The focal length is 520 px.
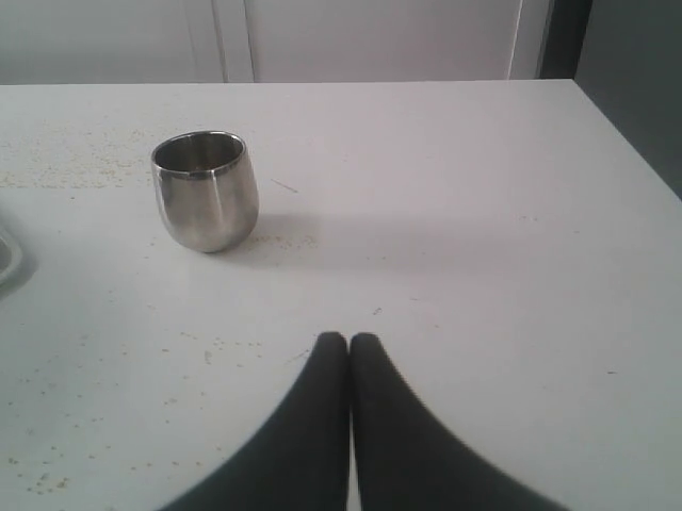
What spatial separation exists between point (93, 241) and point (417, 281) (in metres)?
0.258

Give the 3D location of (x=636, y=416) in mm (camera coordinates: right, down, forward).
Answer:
(159, 98, 285)

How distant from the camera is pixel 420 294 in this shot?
1.193 ft

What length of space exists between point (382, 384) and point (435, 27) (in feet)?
2.906

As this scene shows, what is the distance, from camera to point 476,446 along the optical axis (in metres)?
0.273

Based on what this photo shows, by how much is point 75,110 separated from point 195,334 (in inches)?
16.75

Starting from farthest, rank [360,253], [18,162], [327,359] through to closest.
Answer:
[18,162]
[360,253]
[327,359]

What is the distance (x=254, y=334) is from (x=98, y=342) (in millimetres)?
98

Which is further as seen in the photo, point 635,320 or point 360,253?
point 360,253

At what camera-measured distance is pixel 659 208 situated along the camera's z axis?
442 millimetres

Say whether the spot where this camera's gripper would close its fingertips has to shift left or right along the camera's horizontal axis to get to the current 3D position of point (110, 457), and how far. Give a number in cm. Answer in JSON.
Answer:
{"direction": "left", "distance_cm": 12.0}

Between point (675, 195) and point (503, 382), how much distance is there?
0.895 ft

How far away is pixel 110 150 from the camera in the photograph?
21.54 inches

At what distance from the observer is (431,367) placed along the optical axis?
1.029 ft

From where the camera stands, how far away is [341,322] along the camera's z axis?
13.54 inches

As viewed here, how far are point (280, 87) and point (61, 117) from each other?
0.260 m

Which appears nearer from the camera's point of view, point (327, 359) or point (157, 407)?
point (327, 359)

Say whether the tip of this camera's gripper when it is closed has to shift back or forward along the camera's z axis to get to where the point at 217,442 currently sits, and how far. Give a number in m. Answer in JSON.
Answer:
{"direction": "forward", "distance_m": 0.158}

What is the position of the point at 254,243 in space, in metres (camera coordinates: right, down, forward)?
(-0.068, 0.008, 0.415)

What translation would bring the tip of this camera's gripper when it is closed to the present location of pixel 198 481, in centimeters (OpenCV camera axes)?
(-7.1, 8.9, 14.1)

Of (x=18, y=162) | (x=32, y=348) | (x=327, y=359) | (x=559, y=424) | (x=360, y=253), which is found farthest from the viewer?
(x=18, y=162)

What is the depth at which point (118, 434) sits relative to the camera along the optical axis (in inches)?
11.15

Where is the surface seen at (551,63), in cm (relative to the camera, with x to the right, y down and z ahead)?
(36.9, -29.8, 92.4)

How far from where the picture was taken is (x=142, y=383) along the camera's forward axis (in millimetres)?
309

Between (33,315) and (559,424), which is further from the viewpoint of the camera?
(33,315)

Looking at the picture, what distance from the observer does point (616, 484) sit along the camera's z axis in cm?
25.6

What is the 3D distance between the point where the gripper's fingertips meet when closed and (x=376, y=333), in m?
0.219
